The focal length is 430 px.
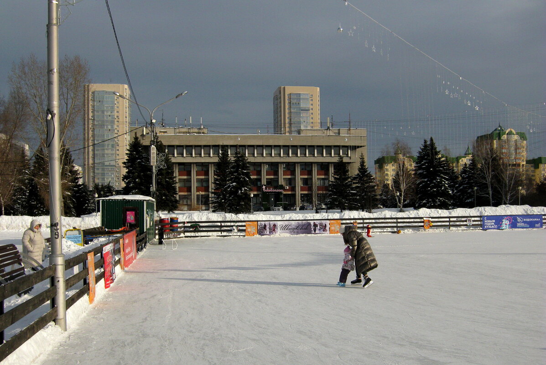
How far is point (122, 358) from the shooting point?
5.32 meters

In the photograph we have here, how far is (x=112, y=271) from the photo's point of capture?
11.2 meters

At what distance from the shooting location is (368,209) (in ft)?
213

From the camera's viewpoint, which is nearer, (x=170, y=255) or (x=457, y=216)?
(x=170, y=255)

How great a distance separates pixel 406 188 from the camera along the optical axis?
6719cm

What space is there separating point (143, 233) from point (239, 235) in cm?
1032

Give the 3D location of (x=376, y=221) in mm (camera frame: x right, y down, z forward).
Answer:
(8392, 3179, 34469)

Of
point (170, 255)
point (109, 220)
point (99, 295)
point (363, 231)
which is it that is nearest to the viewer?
point (99, 295)

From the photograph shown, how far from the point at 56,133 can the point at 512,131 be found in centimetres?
5887

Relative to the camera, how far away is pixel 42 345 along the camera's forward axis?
5539 millimetres

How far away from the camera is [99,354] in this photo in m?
5.50

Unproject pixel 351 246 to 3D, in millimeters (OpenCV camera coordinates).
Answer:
(1873, 1516, 10094)

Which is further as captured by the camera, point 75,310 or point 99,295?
point 99,295

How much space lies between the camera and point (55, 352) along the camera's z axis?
5.57 meters

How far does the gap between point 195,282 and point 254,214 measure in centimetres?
3938

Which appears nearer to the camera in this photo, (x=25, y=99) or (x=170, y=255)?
(x=170, y=255)

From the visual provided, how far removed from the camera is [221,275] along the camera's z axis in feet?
41.6

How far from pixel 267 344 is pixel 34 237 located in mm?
9014

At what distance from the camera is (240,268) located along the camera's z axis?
47.1ft

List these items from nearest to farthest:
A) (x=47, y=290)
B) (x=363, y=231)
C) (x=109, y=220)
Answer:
(x=47, y=290) < (x=109, y=220) < (x=363, y=231)

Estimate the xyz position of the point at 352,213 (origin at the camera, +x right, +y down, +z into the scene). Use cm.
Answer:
(789, 311, 4203)

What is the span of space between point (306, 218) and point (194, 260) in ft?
73.1

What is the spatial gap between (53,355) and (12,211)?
63.0 metres
